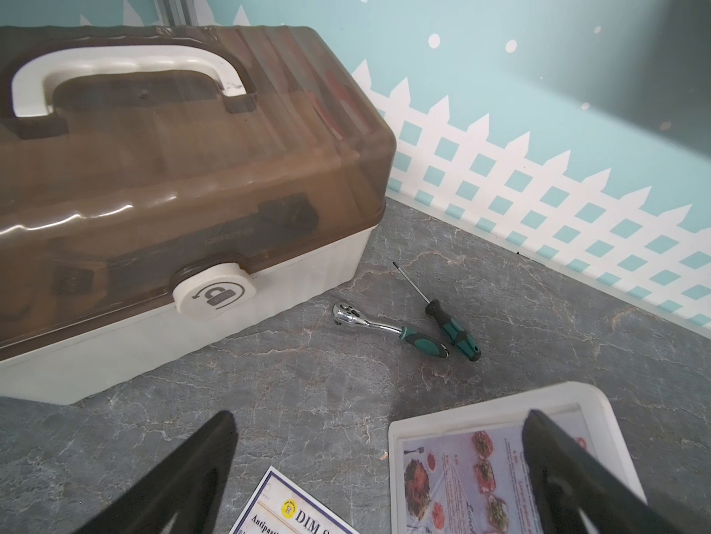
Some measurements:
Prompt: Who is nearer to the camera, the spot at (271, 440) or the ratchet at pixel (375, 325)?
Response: the spot at (271, 440)

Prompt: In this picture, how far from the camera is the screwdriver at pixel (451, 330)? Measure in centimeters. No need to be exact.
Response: 37 centimetres

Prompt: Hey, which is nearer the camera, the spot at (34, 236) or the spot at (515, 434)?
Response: the spot at (34, 236)

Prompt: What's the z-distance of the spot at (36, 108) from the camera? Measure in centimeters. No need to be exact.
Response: 17 centimetres

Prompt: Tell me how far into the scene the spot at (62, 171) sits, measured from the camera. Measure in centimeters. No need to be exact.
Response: 16 centimetres

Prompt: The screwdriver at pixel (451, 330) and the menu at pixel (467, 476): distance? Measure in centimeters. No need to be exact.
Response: 18 centimetres

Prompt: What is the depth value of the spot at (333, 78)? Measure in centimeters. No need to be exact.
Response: 24 centimetres

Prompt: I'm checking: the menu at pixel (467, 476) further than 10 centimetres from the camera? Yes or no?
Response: yes

